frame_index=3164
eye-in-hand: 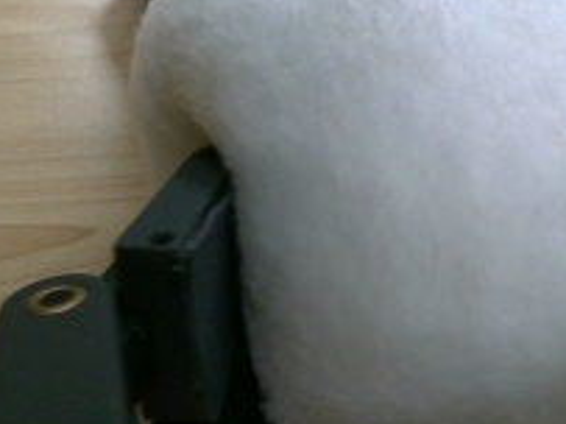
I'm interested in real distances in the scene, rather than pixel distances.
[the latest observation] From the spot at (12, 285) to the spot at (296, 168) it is 10 cm.
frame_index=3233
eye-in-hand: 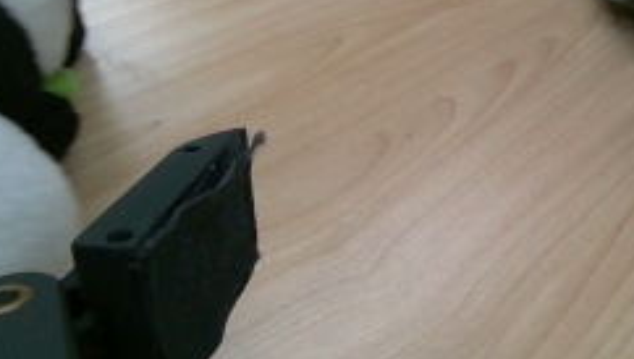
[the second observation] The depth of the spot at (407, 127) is 25 cm.
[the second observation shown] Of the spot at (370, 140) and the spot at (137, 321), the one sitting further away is the spot at (370, 140).
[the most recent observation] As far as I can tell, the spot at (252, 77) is 27 cm from the camera.
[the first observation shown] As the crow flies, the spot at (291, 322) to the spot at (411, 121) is 3 cm.
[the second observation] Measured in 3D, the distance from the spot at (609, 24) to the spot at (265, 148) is 22 cm.
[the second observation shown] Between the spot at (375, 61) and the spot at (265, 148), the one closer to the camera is the spot at (265, 148).
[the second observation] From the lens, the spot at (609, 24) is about 32 cm away.
